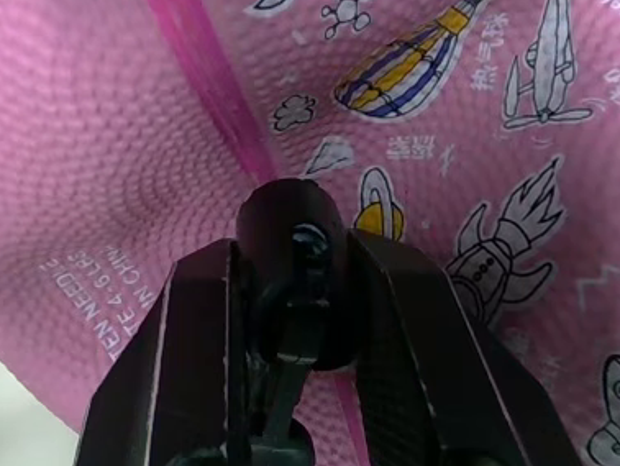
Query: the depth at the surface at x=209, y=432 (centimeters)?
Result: 6.0 cm.
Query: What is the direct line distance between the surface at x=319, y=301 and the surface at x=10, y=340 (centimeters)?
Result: 4.9 cm.
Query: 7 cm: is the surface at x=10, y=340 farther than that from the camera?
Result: Yes.
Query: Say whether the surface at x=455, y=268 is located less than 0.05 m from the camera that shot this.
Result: No.
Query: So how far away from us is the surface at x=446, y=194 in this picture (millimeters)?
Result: 97 mm.
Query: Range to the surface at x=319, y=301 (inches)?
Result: 3.3 in.
